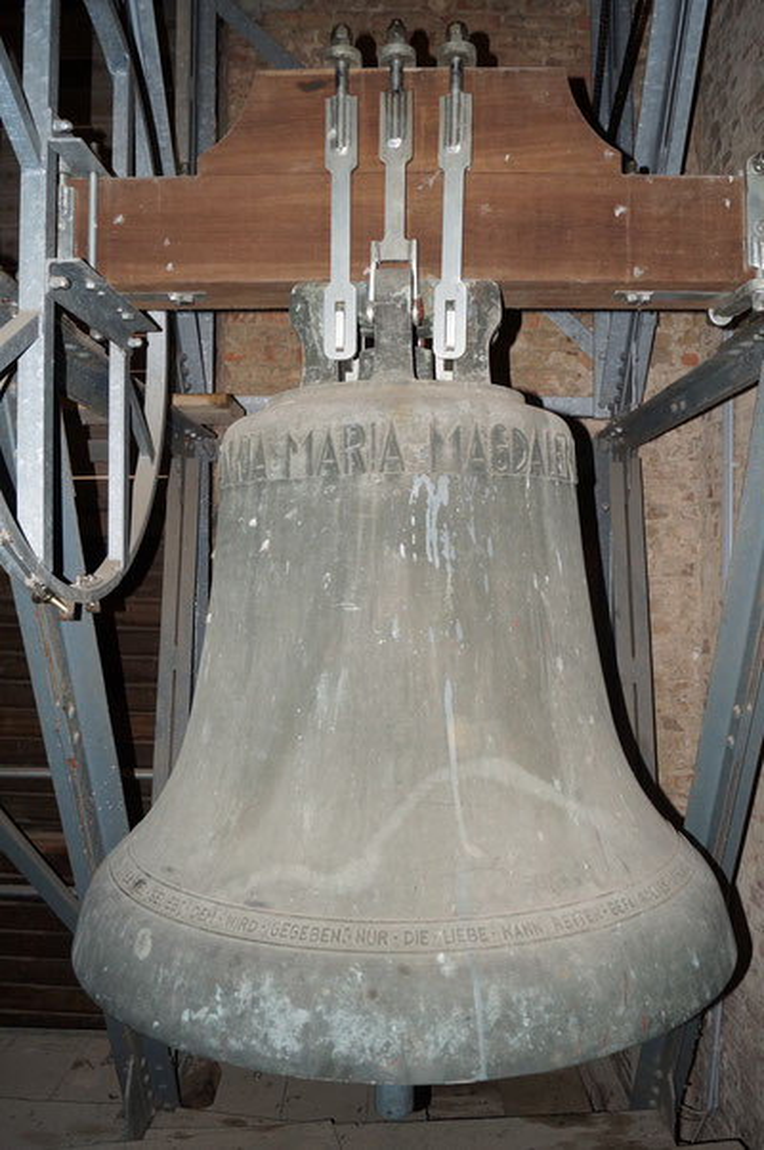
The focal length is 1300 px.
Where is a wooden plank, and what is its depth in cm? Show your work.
Pixel: (510, 207)
Opposite edges: (81, 201), (740, 207)
Apparent span = sqrt((740 - 81)^2 + (207 - 201)^2) = 659 px
Actual span: about 104.2 cm
Depth = focal length * actual span / apparent span = 1300 * 104.2 / 659 = 205.6 cm
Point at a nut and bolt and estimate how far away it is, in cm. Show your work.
Pixel: (396, 54)
Opposite edges: (396, 90), (398, 20)
Apparent span = sqrt((398 - 396)^2 + (90 - 20)^2) = 70 px
Actual span: about 10.1 cm
Depth = focal length * actual span / apparent span = 1300 * 10.1 / 70 = 187.6 cm
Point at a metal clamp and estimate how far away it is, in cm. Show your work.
Pixel: (453, 195)
Opposite edges: (449, 356), (457, 23)
Apparent span = sqrt((457 - 449)^2 + (356 - 23)^2) = 333 px
Actual span: about 48.4 cm
Depth = focal length * actual span / apparent span = 1300 * 48.4 / 333 = 188.9 cm
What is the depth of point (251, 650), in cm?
186.0
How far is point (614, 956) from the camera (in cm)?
166.0
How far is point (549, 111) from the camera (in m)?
2.020
